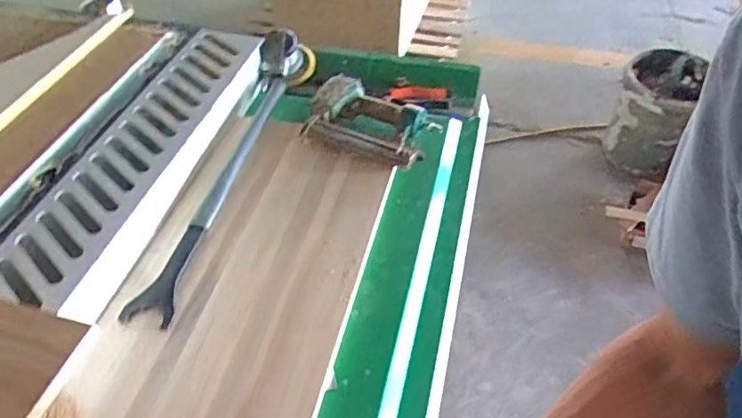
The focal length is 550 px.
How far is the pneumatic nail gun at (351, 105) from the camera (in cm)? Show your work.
Opposite edges: (310, 116), (423, 157)
Actual size ≈ 21.4 cm
Apparent size = √((423 − 310)² + (157 − 116)²) = 120 px
Distance = focal length × actual size / apparent size = 550 × 21.4 / 120 = 98.1 cm
